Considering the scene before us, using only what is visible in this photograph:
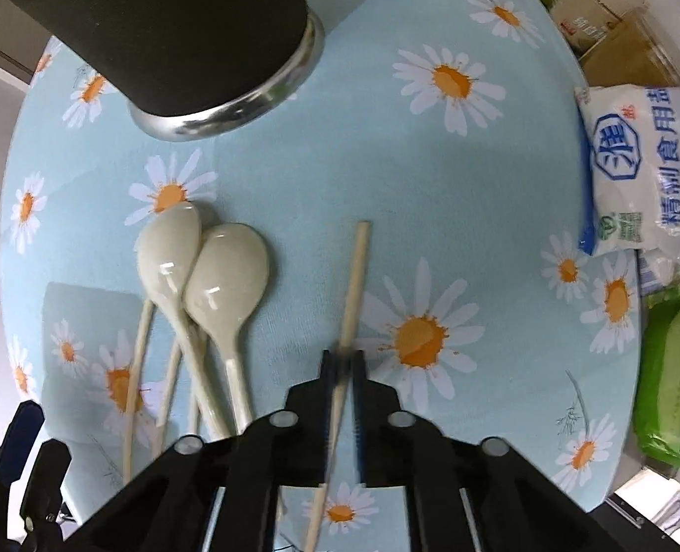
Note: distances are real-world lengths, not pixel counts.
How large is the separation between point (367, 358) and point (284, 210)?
73 millimetres

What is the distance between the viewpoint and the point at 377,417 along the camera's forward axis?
0.265 feet

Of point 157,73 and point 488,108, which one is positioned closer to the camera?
point 157,73

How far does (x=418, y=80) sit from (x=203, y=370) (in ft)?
0.569

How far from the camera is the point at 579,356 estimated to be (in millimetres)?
128

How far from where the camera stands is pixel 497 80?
12.9 cm

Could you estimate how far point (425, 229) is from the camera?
0.128 m

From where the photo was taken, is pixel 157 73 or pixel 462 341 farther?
pixel 462 341

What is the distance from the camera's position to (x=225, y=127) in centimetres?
12.7

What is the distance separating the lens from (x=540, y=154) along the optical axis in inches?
5.06

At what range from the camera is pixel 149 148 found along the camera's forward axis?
0.128 meters

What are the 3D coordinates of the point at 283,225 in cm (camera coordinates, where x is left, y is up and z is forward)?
(2.4, 2.2, 12.8)

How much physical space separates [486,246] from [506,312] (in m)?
0.033

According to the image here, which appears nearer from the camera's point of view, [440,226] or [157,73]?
[157,73]

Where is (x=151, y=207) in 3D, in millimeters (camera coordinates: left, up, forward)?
(94, 35, 128)

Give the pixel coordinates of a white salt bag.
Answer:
(650, 167)

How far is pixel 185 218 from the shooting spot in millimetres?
112

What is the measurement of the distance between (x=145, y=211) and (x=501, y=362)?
19.0 centimetres

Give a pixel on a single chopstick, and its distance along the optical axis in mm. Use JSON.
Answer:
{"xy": [351, 295], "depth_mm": 128}
